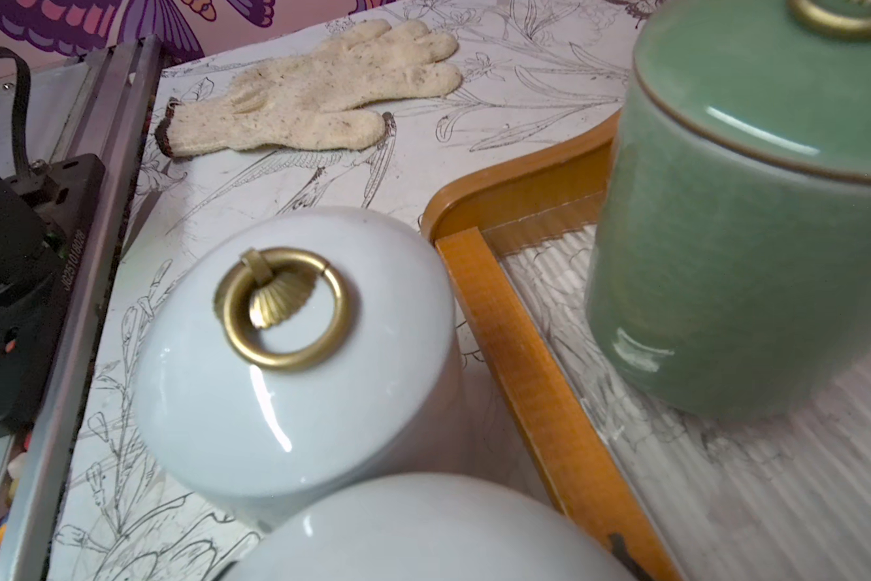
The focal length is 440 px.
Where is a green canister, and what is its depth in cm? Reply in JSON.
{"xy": [841, 131], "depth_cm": 7.3}
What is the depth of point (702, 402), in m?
0.13
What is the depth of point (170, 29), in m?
0.45
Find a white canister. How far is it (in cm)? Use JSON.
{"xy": [262, 428], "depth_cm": 8.1}
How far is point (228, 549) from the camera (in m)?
0.15
